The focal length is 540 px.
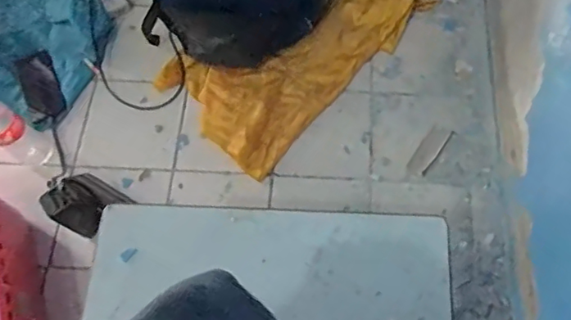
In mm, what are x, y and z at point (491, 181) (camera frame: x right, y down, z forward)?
(418, 43, 1063)

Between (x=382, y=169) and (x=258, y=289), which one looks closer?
(x=258, y=289)

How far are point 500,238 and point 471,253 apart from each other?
0.064 m

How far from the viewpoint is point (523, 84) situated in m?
0.959

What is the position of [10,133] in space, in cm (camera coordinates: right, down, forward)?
(-49.1, -5.0, 102.5)

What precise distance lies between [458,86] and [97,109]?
787 mm

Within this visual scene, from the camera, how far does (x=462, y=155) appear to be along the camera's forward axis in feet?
3.649

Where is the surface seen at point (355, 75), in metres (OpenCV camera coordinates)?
(0.160, -0.189, 1.190)

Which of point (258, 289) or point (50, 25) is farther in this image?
point (50, 25)

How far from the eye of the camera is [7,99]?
1.200 m

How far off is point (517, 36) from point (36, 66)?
1016mm

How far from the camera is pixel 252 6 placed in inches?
46.08

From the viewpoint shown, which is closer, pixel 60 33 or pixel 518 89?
pixel 518 89

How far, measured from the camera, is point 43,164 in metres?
1.165

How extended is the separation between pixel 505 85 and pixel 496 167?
170mm

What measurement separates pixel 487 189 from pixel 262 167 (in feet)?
1.495

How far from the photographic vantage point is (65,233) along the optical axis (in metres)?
1.109

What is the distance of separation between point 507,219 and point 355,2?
0.579 m

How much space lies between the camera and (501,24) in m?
1.090

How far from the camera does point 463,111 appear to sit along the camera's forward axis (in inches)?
44.71

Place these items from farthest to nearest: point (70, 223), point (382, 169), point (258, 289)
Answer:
point (382, 169)
point (70, 223)
point (258, 289)

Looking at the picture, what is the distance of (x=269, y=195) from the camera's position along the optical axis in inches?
43.50

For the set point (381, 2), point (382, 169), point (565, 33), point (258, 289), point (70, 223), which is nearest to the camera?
point (258, 289)
